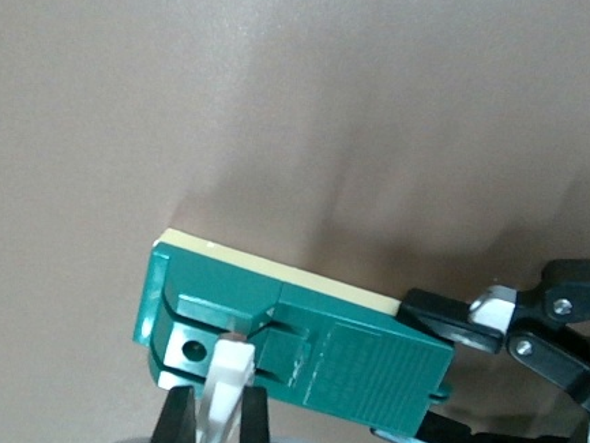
The scene depth at the surface at (90, 42) is 19.7 centimeters.
The scene depth at the surface at (248, 361) is 15.6 centimeters.
By my estimate, the surface at (52, 330) is 23.5 centimeters from the camera.
Of the two, the surface at (48, 333) and the surface at (258, 74), the one nearest the camera is the surface at (258, 74).
The direct distance between the surface at (48, 333) and the surface at (52, 330) works out to 0.3 centimeters.
The surface at (281, 87) lies at roughly 19.6 centimeters from the camera.
The direct distance between the surface at (203, 231) and the surface at (248, 361) works out to 7.4 centimeters.
